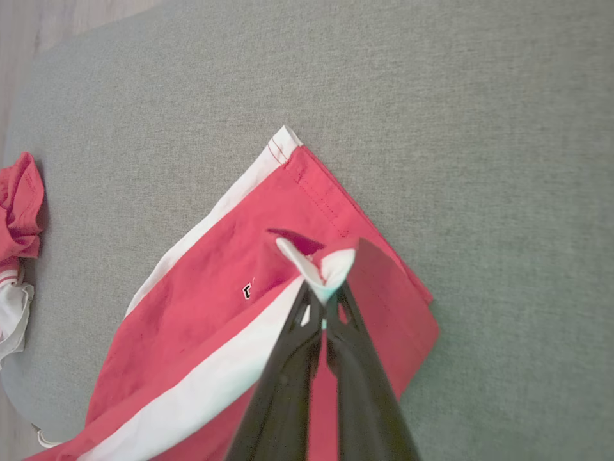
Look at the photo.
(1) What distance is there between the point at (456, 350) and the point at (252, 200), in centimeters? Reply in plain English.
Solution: A string stretched from the point at (456, 350) to the point at (252, 200) would measure 16.9 centimeters.
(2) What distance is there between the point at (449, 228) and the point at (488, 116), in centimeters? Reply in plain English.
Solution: A string stretched from the point at (449, 228) to the point at (488, 116) would measure 7.3 centimeters.
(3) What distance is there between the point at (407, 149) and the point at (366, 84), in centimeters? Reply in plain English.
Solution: A string stretched from the point at (407, 149) to the point at (366, 84) would measure 5.8 centimeters.
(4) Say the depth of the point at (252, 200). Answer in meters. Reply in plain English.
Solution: The point at (252, 200) has a depth from the camera of 0.239 meters.
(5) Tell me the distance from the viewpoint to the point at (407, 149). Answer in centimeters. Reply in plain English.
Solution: In camera coordinates, the point at (407, 149) has a depth of 20.7 centimeters.
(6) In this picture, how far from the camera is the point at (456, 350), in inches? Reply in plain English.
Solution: The estimated depth of the point at (456, 350) from the camera is 7.4 inches.
